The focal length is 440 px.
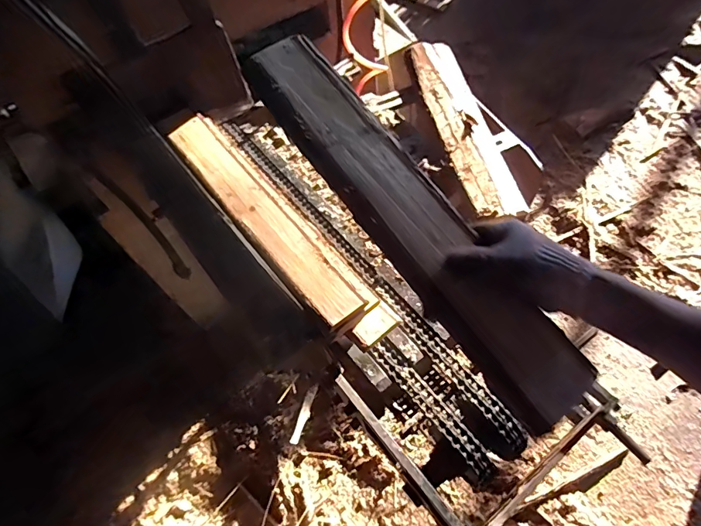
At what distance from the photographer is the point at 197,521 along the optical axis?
1.263 meters

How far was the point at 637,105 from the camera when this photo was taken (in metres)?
1.999

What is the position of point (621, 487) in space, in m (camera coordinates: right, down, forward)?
(0.803, 0.665, 1.167)

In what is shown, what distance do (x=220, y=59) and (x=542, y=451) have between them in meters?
1.322

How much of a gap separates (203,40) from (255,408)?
1.033m

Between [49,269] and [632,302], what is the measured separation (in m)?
1.645

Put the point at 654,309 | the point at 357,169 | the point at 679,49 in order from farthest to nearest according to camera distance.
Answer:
1. the point at 679,49
2. the point at 357,169
3. the point at 654,309

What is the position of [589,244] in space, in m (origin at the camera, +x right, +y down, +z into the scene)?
(0.949, -0.071, 1.623)

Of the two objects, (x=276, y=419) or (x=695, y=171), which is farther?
(x=695, y=171)

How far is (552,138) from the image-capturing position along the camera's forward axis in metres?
1.891

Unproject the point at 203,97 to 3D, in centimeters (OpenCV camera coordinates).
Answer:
(-24.3, -27.7, 79.0)

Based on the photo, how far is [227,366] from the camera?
4.954 feet

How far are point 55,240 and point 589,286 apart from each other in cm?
158.5

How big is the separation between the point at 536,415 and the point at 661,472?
1175mm

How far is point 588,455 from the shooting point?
122.6cm

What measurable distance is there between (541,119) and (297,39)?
5.577 ft

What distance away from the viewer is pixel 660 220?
1651mm

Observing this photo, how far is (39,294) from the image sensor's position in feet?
5.364

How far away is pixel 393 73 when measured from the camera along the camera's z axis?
4.121ft

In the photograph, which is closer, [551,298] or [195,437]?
[551,298]

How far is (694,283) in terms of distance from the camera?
1491mm

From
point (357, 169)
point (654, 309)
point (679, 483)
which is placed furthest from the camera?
point (679, 483)

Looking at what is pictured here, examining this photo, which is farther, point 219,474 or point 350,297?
point 219,474
